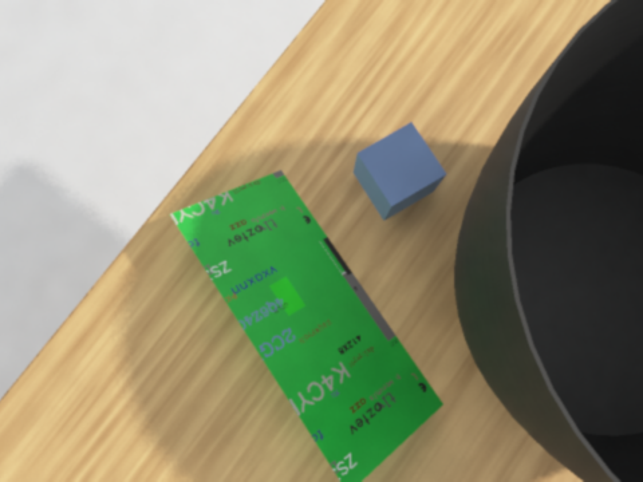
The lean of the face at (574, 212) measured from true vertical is 90 deg.
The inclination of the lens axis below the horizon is 79 deg.
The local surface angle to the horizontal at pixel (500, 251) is 90 deg.
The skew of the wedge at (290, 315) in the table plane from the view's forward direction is 37 deg.
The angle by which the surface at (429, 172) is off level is 0 deg.
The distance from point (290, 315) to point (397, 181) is 87 mm.
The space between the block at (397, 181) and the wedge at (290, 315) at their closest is 31 mm.
